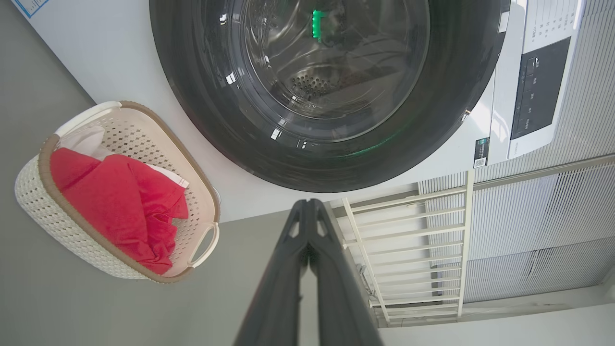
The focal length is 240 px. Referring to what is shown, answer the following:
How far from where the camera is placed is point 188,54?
1.189 feet

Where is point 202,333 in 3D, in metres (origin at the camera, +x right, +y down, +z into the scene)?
(-0.287, 0.403, 0.621)

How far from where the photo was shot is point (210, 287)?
67.8cm

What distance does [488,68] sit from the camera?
303 millimetres

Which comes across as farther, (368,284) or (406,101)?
(368,284)

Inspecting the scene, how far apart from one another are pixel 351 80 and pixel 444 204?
1.49 m

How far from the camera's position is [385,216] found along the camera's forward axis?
1.72 meters

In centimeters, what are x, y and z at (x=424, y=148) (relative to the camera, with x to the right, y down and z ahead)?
(19.7, -6.1, 39.5)

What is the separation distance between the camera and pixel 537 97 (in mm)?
348

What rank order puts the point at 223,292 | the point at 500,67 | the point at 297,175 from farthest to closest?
the point at 223,292
the point at 297,175
the point at 500,67

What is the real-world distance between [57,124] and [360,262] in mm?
2011

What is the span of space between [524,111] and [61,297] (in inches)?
31.29

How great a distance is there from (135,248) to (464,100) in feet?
1.88

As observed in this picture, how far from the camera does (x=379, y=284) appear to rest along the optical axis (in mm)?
2159

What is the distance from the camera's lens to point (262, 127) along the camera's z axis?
443mm

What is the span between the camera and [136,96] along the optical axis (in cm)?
44.9

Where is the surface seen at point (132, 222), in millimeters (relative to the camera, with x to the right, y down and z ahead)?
(-300, 64, 391)

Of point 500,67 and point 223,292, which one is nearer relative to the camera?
point 500,67

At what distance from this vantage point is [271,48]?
0.39m

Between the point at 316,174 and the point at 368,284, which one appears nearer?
the point at 316,174

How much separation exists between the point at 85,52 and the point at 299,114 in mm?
420

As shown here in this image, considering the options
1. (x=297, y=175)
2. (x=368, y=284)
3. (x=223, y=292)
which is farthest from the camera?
(x=368, y=284)

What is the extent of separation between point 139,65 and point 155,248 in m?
0.34
